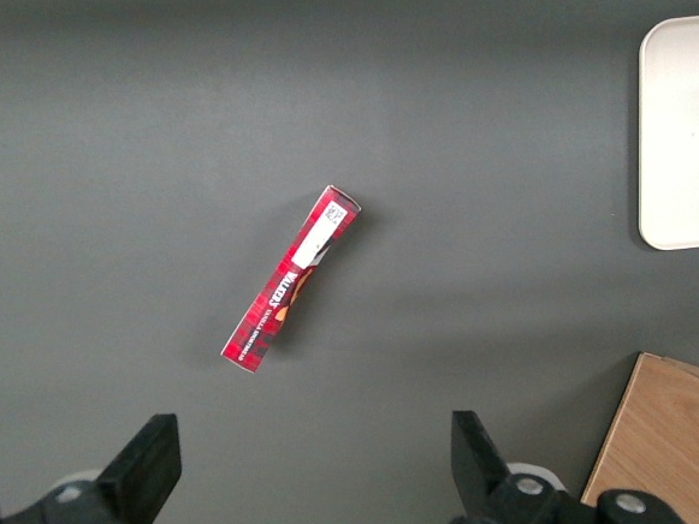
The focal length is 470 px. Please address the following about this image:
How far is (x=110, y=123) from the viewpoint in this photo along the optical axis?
536mm

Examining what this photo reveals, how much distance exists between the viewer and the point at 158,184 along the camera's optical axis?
54.6 centimetres

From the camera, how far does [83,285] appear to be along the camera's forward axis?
0.560m

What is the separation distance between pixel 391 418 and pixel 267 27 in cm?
49.2

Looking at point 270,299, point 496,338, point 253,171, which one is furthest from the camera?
point 496,338

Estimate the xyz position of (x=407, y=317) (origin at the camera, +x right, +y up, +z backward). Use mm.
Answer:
(71, -69, -576)

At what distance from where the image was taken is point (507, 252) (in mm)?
566

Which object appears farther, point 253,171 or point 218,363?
point 218,363

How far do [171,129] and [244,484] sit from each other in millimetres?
455

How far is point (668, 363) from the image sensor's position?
21.84 inches

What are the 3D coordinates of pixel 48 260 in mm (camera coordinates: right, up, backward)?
(-362, 2, -555)

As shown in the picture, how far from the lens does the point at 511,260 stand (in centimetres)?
56.7

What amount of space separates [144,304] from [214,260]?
10.3 cm

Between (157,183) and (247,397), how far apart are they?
0.283 metres

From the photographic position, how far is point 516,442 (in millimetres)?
610

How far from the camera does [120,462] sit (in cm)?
11.2

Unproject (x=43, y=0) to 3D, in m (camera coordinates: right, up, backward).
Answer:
(-0.339, 0.290, -0.515)

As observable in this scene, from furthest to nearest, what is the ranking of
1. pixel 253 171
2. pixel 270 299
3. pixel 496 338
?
pixel 496 338 → pixel 253 171 → pixel 270 299

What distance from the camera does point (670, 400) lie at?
0.517 m

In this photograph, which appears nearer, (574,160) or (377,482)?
(574,160)

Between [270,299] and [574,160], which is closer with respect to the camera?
[270,299]

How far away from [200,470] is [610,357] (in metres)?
0.546

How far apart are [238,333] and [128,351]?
0.166m
